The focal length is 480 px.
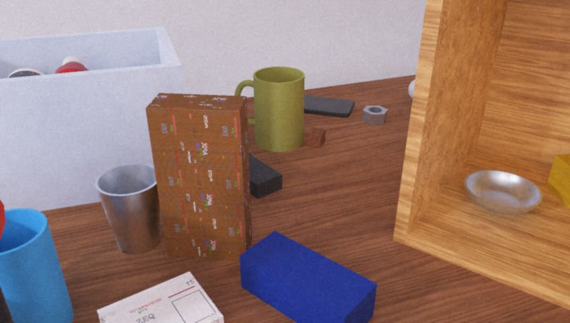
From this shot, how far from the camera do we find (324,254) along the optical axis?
0.536m

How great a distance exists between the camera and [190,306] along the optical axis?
1.419 feet

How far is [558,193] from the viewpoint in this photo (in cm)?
60.5

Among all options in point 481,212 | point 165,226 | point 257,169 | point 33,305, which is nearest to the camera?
point 33,305

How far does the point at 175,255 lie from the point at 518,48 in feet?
1.677

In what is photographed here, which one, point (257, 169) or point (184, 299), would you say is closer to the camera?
point (184, 299)

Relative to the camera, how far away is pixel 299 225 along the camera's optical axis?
582 mm

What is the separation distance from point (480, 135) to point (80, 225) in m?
0.566

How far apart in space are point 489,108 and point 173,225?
1.552ft

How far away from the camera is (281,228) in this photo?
0.577 metres

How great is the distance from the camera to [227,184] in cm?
47.9

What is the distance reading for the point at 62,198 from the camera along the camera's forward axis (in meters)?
0.608

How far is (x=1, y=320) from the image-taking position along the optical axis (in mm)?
335

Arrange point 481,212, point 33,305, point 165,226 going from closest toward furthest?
point 33,305 → point 165,226 → point 481,212

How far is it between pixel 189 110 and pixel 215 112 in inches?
0.96

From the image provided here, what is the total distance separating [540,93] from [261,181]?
1.280 ft

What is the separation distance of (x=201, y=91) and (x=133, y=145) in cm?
68.2

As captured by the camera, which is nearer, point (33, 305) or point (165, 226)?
point (33, 305)

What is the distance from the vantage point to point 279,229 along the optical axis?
0.575m

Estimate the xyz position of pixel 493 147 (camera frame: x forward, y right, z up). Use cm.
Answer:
(71.2, 30.8, 2.0)

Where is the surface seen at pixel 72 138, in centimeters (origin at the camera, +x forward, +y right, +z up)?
(57.7, -25.4, 2.7)

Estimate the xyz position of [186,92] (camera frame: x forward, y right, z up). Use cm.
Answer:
(125.3, -25.6, 17.9)
